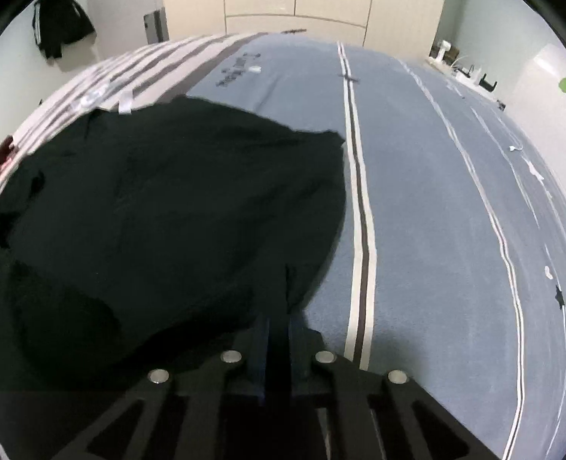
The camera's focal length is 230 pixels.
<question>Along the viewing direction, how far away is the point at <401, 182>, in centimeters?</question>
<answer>18.7</answer>
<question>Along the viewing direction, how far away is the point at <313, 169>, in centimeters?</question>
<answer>17.6</answer>
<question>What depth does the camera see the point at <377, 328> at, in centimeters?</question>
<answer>11.9</answer>
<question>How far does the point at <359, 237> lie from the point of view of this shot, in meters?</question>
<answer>0.152</answer>
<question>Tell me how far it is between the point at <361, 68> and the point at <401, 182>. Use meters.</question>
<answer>0.345</answer>
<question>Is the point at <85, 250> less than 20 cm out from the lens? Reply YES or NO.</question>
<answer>YES.</answer>
